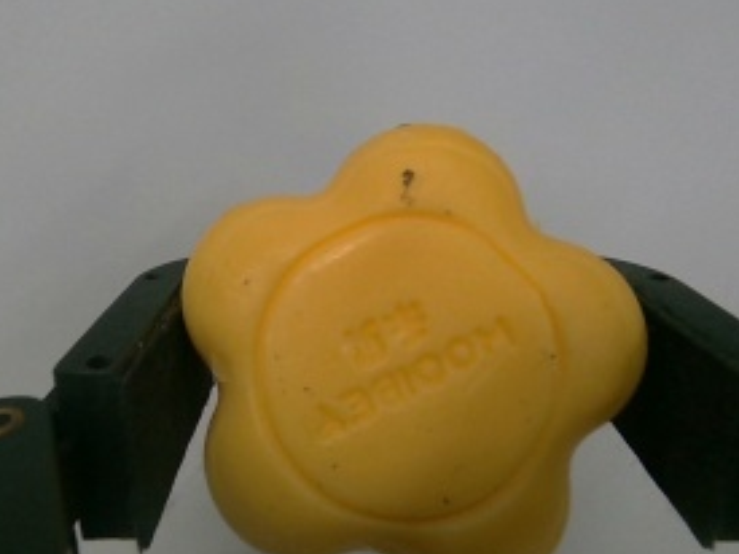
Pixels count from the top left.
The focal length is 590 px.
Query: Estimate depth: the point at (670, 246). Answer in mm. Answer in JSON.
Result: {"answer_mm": 165}
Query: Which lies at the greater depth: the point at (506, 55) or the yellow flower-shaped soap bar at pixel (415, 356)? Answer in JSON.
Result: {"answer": "point at (506, 55)"}
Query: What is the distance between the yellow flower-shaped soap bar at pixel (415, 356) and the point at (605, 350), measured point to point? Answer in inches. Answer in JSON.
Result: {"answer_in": 0.9}
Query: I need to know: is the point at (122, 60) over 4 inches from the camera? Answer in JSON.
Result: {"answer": true}
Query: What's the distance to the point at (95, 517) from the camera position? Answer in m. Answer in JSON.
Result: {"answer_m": 0.069}
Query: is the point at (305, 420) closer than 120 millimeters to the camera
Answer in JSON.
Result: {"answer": true}
